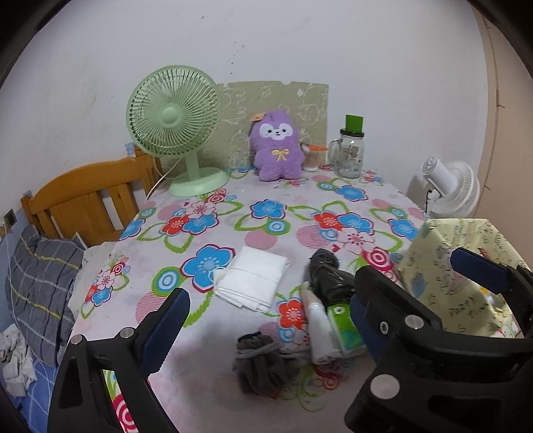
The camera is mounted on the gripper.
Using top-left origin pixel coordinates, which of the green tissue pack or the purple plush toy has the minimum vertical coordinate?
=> The purple plush toy.
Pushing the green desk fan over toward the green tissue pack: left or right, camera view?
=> Right.
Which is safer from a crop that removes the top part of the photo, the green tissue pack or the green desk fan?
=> The green tissue pack.
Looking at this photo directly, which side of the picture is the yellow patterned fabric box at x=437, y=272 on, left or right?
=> Right.
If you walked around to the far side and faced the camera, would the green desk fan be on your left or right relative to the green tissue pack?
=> Right.
